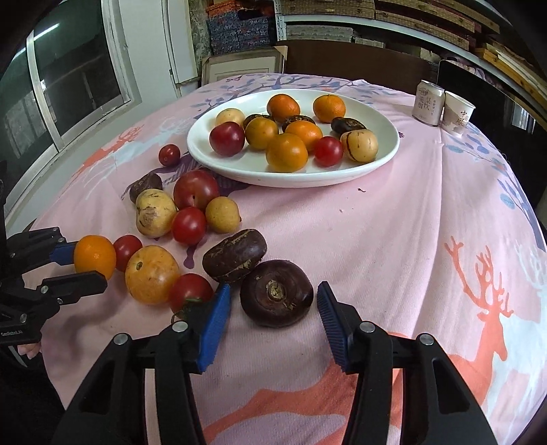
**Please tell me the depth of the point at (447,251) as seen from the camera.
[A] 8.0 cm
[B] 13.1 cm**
B

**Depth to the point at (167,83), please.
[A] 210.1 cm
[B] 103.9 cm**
B

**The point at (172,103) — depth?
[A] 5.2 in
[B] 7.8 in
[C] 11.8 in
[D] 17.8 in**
D

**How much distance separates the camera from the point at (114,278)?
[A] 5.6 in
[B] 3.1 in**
A

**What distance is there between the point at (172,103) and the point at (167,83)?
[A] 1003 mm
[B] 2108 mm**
A

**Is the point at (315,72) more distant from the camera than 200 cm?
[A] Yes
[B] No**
B

